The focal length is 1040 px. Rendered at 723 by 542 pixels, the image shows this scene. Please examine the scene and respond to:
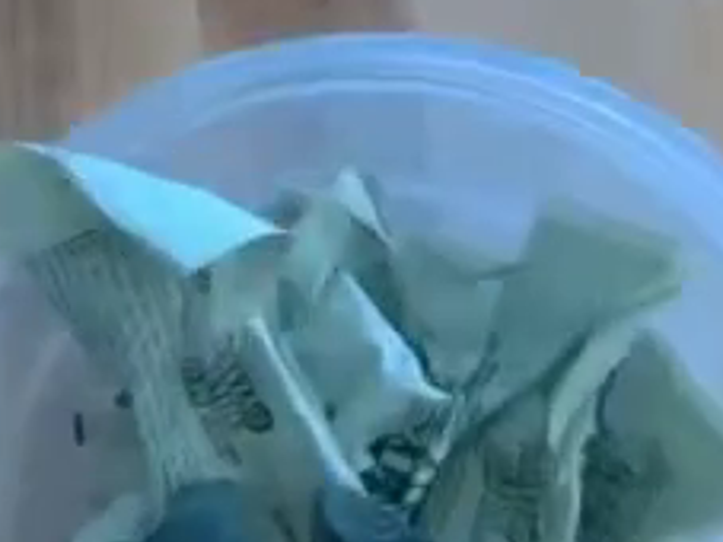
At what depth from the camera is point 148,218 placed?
11.9 cm

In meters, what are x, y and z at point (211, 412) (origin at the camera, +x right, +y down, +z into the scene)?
(-0.017, 0.016, 0.118)

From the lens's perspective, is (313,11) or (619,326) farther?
(313,11)

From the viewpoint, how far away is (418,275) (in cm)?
12.9

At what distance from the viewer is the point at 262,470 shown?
11.6cm

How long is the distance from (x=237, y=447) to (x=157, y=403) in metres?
0.01

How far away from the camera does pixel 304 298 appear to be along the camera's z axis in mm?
123

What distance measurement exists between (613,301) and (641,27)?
123mm

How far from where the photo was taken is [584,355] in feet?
0.40

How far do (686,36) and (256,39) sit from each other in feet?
0.29

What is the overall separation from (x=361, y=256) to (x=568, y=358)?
0.03 m

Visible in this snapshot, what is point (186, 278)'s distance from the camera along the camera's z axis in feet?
0.39

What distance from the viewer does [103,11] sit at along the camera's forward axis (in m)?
0.23

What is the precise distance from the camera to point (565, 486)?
4.70 inches

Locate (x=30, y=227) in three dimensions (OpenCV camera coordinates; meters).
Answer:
(-0.040, -0.005, 0.120)

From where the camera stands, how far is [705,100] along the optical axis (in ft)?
0.74

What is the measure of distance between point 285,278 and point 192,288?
11 mm

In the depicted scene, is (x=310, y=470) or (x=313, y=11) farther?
(x=313, y=11)

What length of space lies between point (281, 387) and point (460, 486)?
0.02 metres

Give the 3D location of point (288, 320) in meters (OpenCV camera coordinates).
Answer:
(-0.009, 0.006, 0.122)
